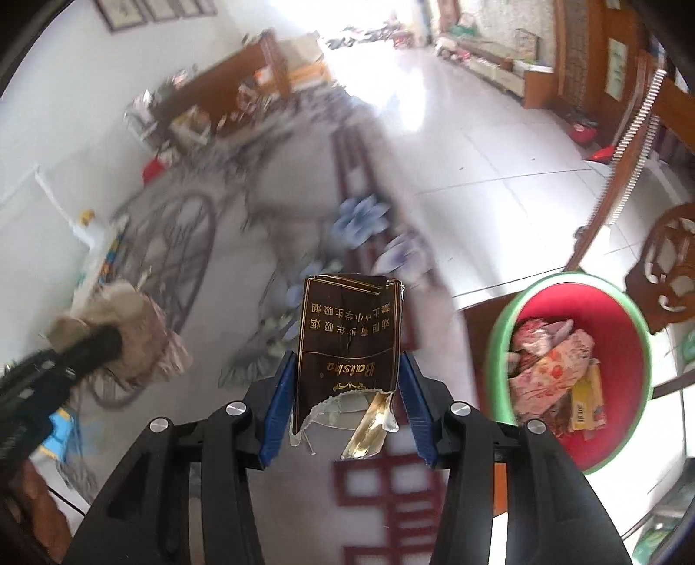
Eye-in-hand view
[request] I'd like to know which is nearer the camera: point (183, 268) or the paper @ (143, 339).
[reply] The paper @ (143, 339)
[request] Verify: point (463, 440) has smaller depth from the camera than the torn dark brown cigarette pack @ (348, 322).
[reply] Yes
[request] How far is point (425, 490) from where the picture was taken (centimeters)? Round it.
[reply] 14 centimeters
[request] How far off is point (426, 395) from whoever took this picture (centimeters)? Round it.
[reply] 9 centimeters
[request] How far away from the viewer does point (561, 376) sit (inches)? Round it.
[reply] 10 inches
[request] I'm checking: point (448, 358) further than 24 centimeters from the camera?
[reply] No
